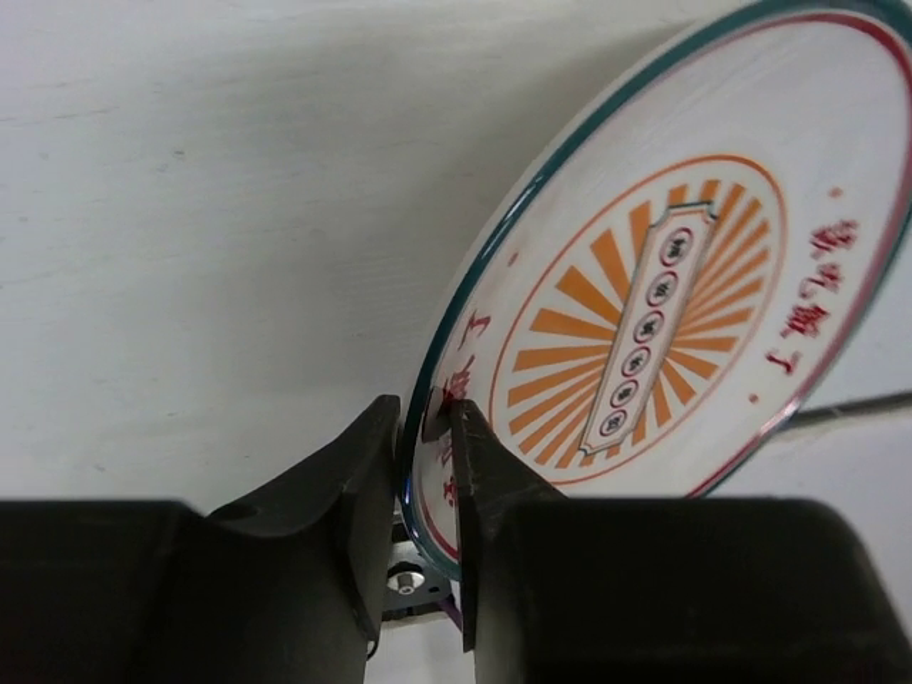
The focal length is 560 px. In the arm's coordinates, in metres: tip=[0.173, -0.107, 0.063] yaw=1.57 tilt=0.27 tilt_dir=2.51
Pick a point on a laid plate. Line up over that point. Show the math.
Laid plate: at (676, 271)
Spot straight below the gripper: (425, 410)
Offset right in the image ≈ 0.083 m
Offset up in the image ≈ 0.016 m
Image right, in the arm's axes = (cos(yaw), sin(yaw)) = (cos(1.57), sin(1.57)) = (0.001, 1.000)
Image up, in the arm's axes = (-sin(yaw), cos(yaw)) = (-1.000, 0.001)
Move = offset right · image right + offset up · image up = 0.083 · (0.001, 1.000) + 0.016 · (-1.000, 0.001) = (-0.016, 0.083) m
Goal = tip + move = (0.173, -0.107) + (-0.016, 0.083) = (0.157, -0.024) m
Distance to move = √((-0.016)² + 0.083²) = 0.085 m
Lined up already (within 0.02 m)? 0.085 ≥ 0.02, so no
